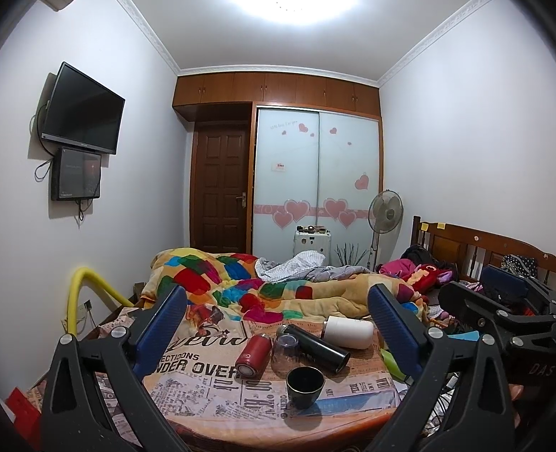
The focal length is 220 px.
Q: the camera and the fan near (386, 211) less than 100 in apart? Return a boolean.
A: true
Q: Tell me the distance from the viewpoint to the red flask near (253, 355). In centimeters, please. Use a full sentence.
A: The red flask near (253, 355) appears at a camera distance of 43.8 cm.
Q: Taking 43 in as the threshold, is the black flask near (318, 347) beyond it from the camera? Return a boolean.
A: false
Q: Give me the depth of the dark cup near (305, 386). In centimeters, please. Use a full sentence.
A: In camera coordinates, the dark cup near (305, 386) has a depth of 36.0 cm.
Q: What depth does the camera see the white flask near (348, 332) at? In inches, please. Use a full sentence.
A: The depth of the white flask near (348, 332) is 20.0 in.
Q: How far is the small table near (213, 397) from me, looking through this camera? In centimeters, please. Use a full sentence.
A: The small table near (213, 397) sits 35.0 cm from the camera.
